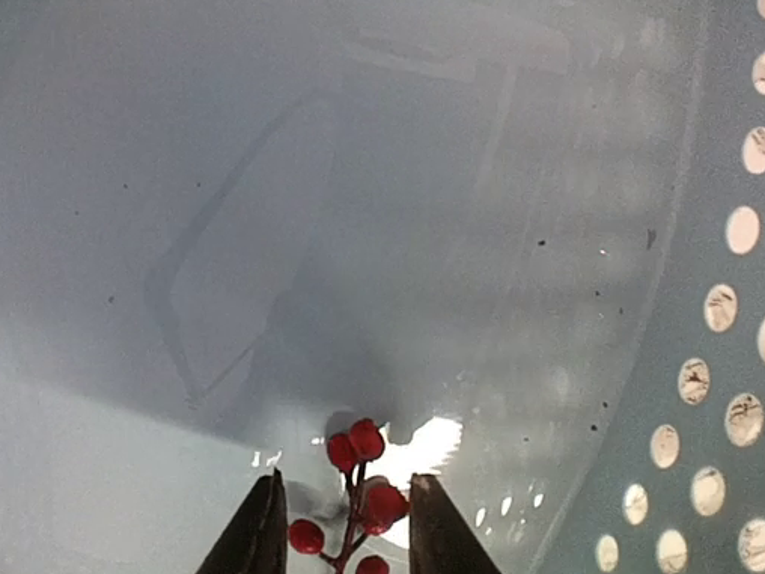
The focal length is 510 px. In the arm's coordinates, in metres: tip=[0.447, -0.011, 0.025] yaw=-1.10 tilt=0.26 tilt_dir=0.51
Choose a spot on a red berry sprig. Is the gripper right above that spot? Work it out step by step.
Red berry sprig: pixel (378, 505)
Spot straight below the gripper: (347, 460)
Offset right in the picture ≈ 0.007 m
Offset up in the picture ≈ -0.011 m
Picture right, in the arm's axes = (cos(yaw), sin(yaw)) = (cos(-1.10), sin(-1.10)) = (0.454, -0.891)
Picture up, in the arm's axes = (-sin(yaw), cos(yaw)) = (0.891, 0.454)
Move = offset right × picture right + offset up × picture up = 0.007 × (0.454, -0.891) + (-0.011) × (0.891, 0.454) = (-0.007, -0.011) m
Goal = tip + move = (0.447, -0.011) + (-0.007, -0.011) = (0.440, -0.022) m
Distance to move = √((-0.007)² + (-0.011)²) = 0.013 m
Lined up (within 0.02 m)? 0.013 < 0.02, so yes
